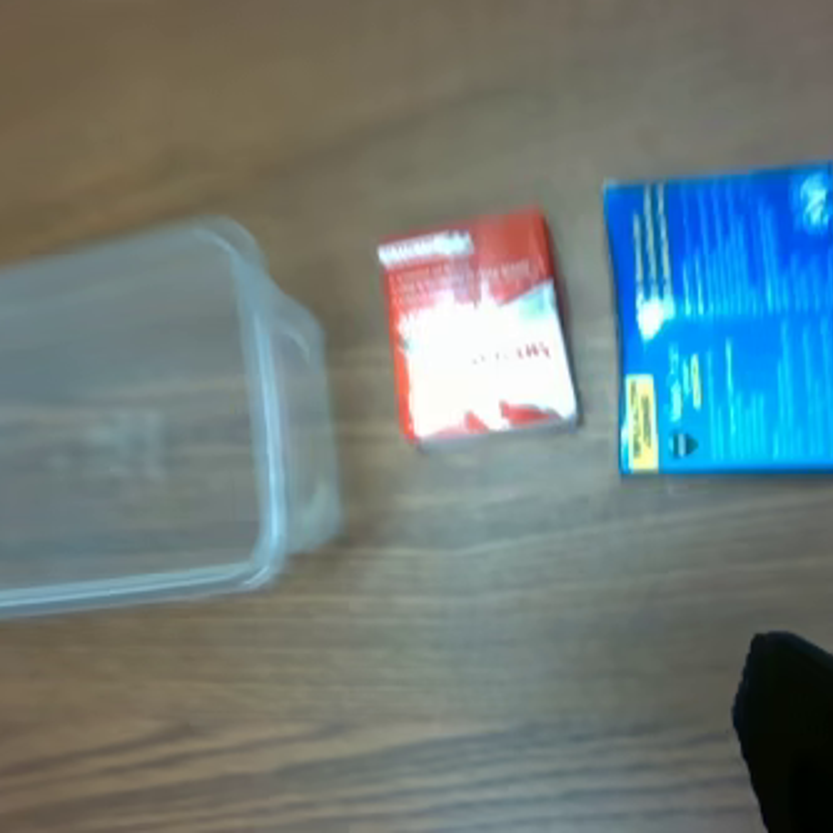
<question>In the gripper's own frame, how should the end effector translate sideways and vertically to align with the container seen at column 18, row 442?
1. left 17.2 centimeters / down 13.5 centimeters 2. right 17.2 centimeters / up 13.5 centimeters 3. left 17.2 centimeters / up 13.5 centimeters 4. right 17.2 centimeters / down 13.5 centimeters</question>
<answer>1. left 17.2 centimeters / down 13.5 centimeters</answer>
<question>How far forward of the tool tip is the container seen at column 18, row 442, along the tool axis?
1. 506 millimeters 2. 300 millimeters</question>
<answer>2. 300 millimeters</answer>
